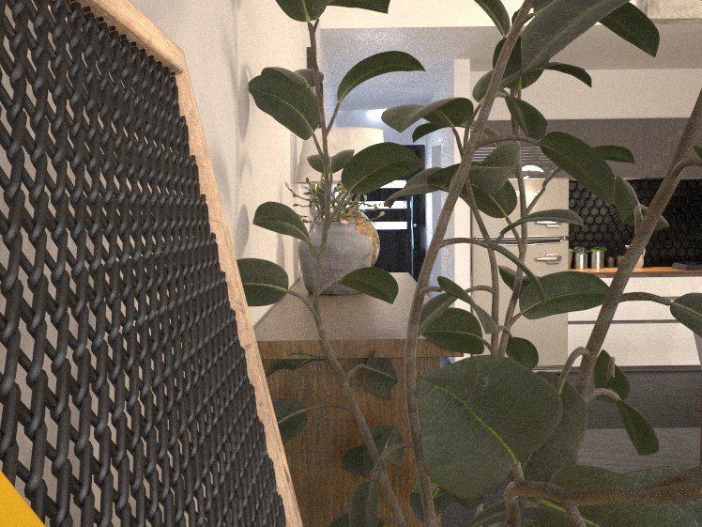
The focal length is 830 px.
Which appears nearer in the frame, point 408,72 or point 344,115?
point 408,72

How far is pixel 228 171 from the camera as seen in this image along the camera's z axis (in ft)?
5.33

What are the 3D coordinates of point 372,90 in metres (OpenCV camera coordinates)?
(0.22, -1.83, 8.88)

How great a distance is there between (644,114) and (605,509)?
768 cm

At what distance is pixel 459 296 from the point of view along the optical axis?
112 centimetres

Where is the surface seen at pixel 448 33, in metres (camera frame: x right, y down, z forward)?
(0.71, -1.67, 6.10)

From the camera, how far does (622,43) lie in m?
6.55

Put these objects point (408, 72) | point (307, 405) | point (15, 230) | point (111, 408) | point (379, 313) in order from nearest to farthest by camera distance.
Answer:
point (15, 230) < point (111, 408) < point (307, 405) < point (379, 313) < point (408, 72)

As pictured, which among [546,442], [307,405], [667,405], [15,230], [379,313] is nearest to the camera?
[15,230]

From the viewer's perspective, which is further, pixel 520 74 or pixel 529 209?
pixel 529 209

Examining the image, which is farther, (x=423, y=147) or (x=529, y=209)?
(x=423, y=147)

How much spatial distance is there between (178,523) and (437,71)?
755cm

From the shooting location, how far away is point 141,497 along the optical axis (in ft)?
1.47

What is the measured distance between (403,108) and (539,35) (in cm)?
47

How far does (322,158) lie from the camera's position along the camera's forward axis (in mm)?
1857

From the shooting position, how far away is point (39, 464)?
337 millimetres

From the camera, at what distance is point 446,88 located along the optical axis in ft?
25.6

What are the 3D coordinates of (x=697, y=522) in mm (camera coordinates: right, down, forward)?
(276, 206, 653)

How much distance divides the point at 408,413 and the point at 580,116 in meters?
7.03

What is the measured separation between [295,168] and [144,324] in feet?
9.32

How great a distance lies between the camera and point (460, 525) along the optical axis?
3765mm

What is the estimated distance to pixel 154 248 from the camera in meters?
0.62

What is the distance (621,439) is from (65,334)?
5180 millimetres
